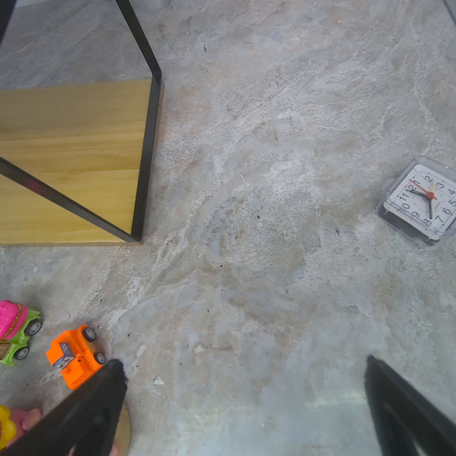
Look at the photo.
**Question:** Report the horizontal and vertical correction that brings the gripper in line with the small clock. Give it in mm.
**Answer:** right by 165 and up by 10

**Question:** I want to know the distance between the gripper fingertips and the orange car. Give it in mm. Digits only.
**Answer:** 190

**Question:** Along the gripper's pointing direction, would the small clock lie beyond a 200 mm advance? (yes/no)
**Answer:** no

